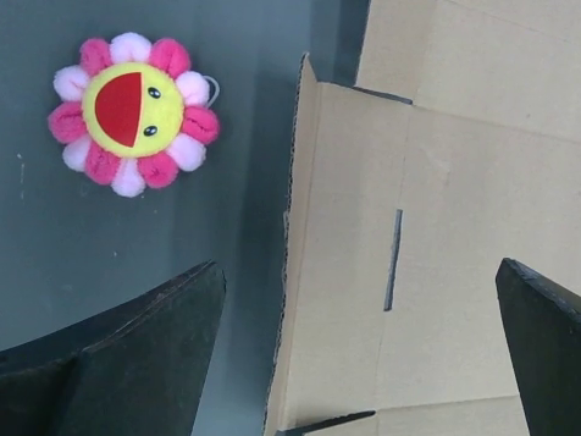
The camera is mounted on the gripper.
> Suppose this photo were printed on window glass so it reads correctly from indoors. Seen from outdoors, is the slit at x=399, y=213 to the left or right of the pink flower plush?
left
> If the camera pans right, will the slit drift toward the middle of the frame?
yes
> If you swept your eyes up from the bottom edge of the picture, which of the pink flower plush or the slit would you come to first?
the slit
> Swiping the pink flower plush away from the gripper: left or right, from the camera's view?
left
